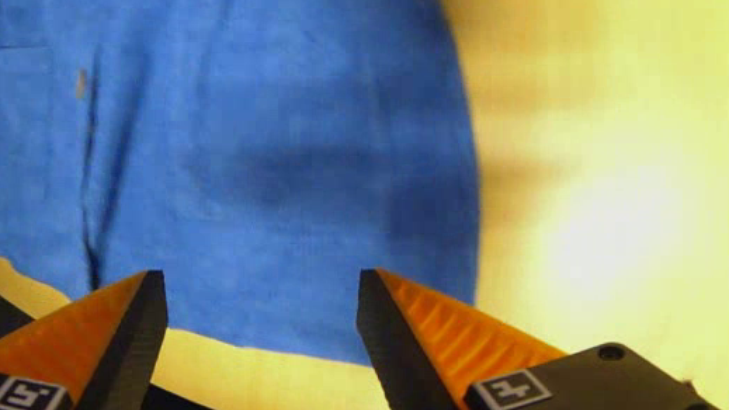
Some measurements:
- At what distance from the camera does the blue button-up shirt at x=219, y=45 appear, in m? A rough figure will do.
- 0.22 meters or so.
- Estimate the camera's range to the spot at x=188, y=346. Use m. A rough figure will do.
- It's roughly 0.28 meters from the lens.
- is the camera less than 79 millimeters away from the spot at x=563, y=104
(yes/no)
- no
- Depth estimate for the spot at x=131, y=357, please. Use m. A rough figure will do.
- The camera is 0.10 meters from the spot at x=131, y=357.
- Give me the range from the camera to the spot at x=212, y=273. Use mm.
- Looks like 249 millimeters.
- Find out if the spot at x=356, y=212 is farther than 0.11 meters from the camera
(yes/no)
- yes
